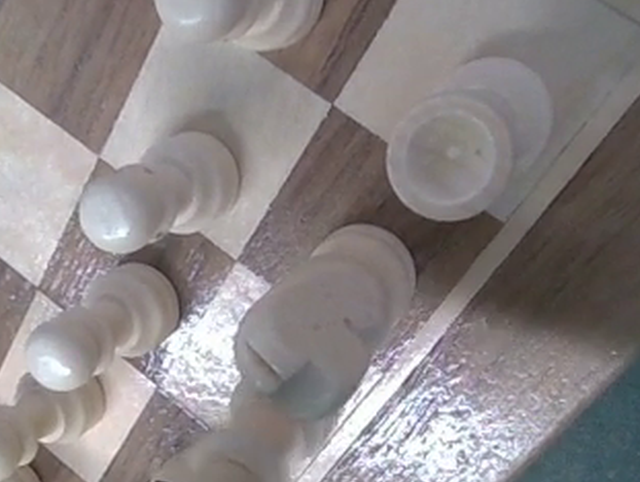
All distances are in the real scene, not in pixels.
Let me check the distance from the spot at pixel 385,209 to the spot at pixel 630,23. My estimate is 4.0 cm.
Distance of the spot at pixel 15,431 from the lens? It's 13.0 cm away.
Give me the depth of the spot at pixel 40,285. 14.7 cm, roughly.
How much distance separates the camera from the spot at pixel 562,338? Maybe 11.8 cm.
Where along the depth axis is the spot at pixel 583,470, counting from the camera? The depth is 14.8 cm.
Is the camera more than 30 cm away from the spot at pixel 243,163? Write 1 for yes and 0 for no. 0
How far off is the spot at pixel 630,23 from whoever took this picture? Somewhere near 10.4 cm.
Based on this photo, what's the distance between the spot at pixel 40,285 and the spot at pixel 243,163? roughly 5.0 cm
